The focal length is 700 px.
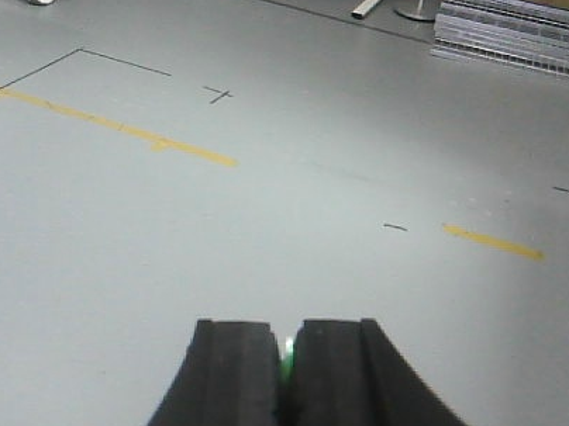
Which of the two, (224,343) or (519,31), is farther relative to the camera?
(519,31)

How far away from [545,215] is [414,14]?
1.791 metres

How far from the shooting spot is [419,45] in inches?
129.21

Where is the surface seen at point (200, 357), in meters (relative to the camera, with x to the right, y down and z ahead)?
(-0.013, 0.023, 0.112)

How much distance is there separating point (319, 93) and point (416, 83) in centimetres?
46.8

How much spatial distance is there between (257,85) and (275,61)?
27.1cm

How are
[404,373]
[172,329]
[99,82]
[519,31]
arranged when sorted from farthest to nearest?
[519,31] → [99,82] → [172,329] → [404,373]

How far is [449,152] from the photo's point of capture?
2.414 meters

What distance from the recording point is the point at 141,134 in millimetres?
2251

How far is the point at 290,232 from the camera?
190.9cm

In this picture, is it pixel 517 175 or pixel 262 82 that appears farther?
pixel 262 82

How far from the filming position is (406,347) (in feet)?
5.241

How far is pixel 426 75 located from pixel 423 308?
1.532 metres

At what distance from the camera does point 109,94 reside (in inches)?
96.75

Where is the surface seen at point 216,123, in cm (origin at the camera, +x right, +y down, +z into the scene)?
(-23.6, -31.0, 237.8)

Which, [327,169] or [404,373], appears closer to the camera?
[404,373]

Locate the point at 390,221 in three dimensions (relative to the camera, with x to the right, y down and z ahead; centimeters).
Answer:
(30.7, 2.4, 201.8)

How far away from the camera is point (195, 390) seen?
0.104 m

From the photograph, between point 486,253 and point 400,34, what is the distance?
174.0cm

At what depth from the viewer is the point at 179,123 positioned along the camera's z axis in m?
2.345

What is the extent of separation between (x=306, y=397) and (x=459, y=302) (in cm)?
171.8

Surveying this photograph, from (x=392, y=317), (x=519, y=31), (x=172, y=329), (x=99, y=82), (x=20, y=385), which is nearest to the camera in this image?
(x=20, y=385)

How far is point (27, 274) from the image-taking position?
1.640 metres
